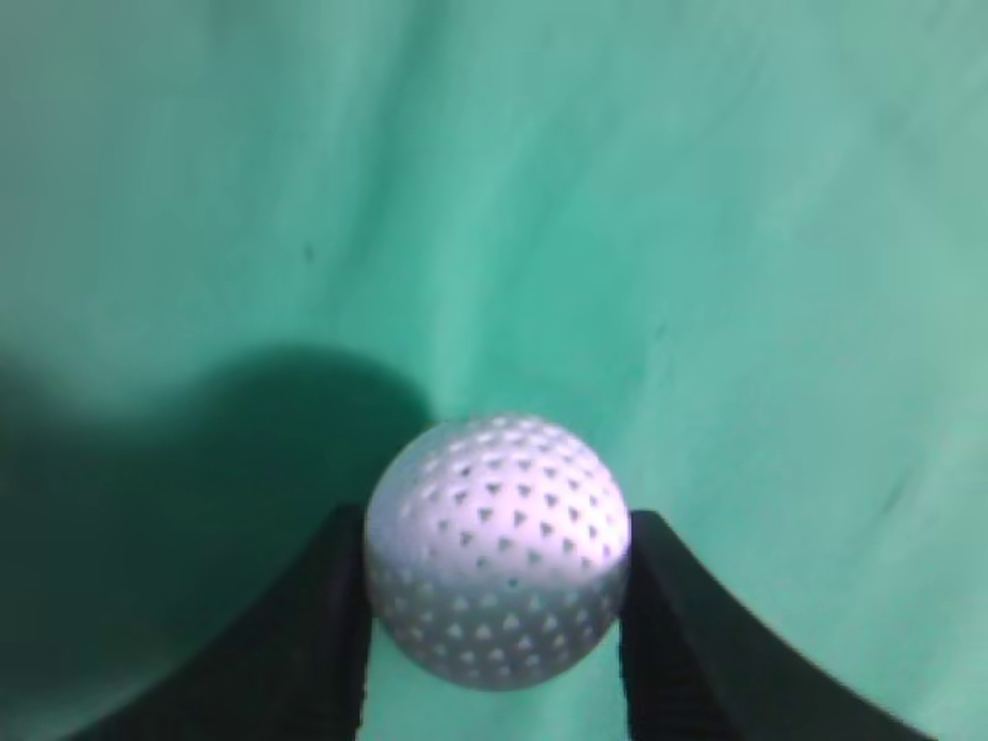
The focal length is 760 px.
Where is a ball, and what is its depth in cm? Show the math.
Location: (499, 528)
Endpoints: (497, 416), (497, 689)
Size in the image = 689 - 416 = 273 px
Physical size ≈ 3.8 cm
Distance from the camera = focal length × physical size / size in the image = 760 × 3.8 / 273 = 10.6 cm
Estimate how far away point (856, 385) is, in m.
0.16
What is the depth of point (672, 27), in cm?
15.7
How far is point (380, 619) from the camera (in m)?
0.11
